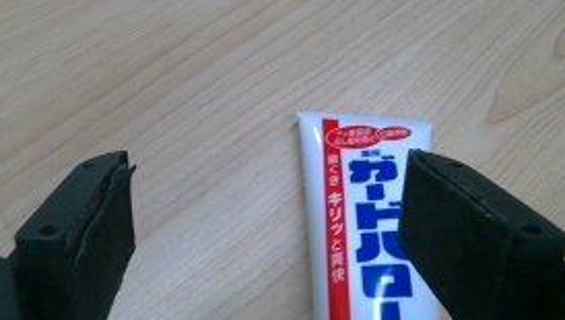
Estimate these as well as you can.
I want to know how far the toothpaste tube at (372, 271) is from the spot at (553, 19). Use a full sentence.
The actual distance between the toothpaste tube at (372, 271) and the spot at (553, 19) is close to 18.2 centimeters.
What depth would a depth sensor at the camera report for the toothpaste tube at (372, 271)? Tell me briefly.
The toothpaste tube at (372, 271) sits 16.4 centimeters from the camera.
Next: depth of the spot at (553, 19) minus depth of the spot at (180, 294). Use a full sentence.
The additional distance from the camera to the spot at (553, 19), beyond the spot at (180, 294), is 7.4 centimeters.
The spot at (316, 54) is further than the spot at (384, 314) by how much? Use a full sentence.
The distance from the camera to the spot at (316, 54) minus the distance to the spot at (384, 314) comes out to 7.9 centimeters.
